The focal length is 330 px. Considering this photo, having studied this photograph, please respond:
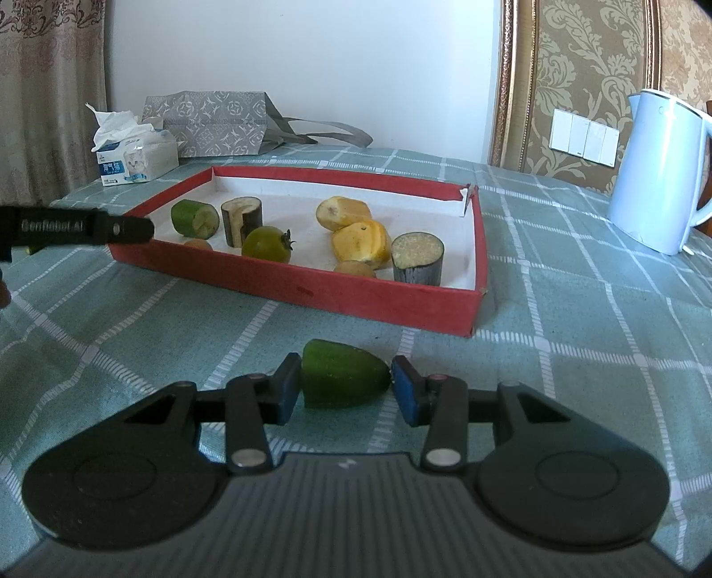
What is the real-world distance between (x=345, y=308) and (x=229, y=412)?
0.450 ft

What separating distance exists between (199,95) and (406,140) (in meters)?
0.489

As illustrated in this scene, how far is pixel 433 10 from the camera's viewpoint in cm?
55.6

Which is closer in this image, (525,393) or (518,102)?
(525,393)

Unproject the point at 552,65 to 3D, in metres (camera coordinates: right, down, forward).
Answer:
(0.434, -0.454, 0.481)

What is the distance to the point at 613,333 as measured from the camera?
0.194 meters

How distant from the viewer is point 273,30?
26.25 inches

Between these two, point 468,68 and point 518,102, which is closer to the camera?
point 518,102

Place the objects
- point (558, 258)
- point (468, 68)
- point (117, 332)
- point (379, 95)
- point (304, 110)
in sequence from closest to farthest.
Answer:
point (117, 332) → point (558, 258) → point (468, 68) → point (379, 95) → point (304, 110)

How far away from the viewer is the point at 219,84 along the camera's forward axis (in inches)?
30.76

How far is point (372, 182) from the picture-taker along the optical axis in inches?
13.88

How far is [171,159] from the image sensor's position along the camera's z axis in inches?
20.23

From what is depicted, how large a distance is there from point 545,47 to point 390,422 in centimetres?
75.2

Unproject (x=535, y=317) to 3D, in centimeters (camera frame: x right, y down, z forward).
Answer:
(13.7, 2.6, 21.1)

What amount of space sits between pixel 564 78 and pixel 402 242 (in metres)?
0.641

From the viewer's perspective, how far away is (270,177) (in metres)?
0.379

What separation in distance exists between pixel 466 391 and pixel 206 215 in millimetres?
271

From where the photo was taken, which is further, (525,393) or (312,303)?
(312,303)

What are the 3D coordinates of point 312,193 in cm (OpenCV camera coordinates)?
(-3.7, -10.1, 37.0)

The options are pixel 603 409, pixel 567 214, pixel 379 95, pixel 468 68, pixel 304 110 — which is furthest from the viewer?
pixel 304 110

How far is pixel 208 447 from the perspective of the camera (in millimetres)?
126

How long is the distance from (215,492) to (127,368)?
0.531 ft

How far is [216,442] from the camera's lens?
13.0 cm
